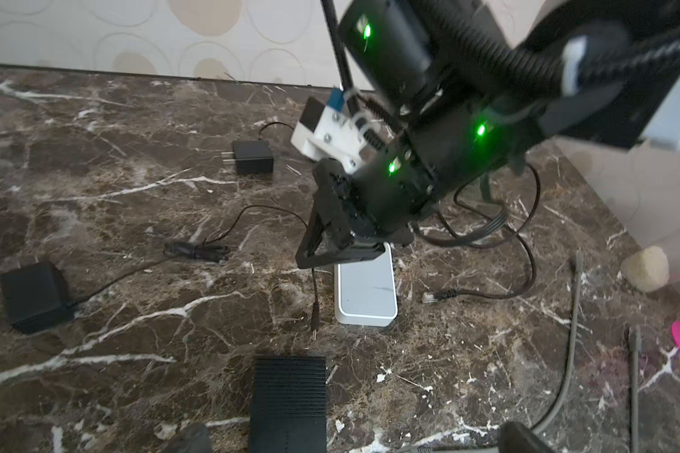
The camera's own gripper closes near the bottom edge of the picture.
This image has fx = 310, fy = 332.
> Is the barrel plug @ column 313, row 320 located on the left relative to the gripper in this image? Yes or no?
yes
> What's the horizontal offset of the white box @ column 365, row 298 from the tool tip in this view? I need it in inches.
right by 0.7 inches
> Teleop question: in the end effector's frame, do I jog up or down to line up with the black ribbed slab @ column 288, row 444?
down
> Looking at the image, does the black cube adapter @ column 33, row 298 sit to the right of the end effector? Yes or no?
no
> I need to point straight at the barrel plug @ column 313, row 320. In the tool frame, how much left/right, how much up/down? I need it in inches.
left by 1.6 inches, down by 4.5 inches
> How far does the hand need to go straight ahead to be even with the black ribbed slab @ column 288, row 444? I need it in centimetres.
10.6 centimetres
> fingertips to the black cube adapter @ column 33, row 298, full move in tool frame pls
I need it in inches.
left by 10.6 inches, down by 2.0 inches, forward by 6.4 inches
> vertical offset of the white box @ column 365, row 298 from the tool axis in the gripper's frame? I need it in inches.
down by 3.8 inches
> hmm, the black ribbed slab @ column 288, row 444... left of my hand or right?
left
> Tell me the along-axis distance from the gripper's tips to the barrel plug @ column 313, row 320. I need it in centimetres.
21.8 centimetres
